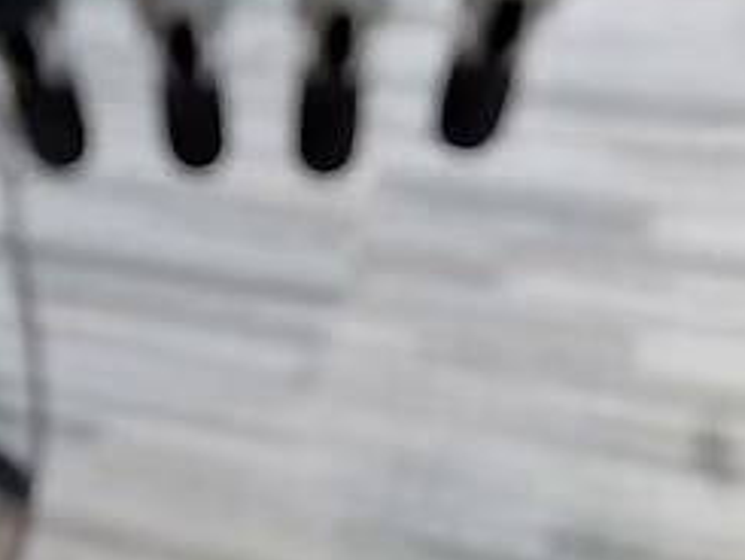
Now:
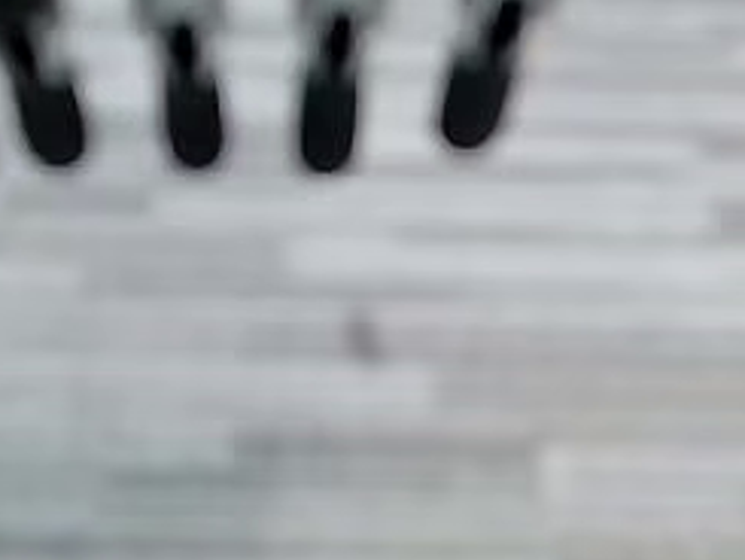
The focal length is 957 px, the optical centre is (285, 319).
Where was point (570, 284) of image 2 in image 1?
out of view
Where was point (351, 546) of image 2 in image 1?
out of view
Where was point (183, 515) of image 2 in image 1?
out of view
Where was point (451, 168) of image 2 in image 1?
out of view
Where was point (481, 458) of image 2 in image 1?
out of view
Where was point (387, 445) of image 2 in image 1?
out of view
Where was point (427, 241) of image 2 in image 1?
out of view
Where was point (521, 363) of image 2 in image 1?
out of view
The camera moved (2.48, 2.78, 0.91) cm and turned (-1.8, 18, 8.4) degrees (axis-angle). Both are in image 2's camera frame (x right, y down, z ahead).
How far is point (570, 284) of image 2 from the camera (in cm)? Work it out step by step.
Same point in image 1: out of view, so can't triangulate
Estimated depth ≈ 73.3 cm
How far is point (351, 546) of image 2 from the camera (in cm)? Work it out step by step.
Same point in image 1: out of view, so can't triangulate
Estimated depth ≈ 64.1 cm
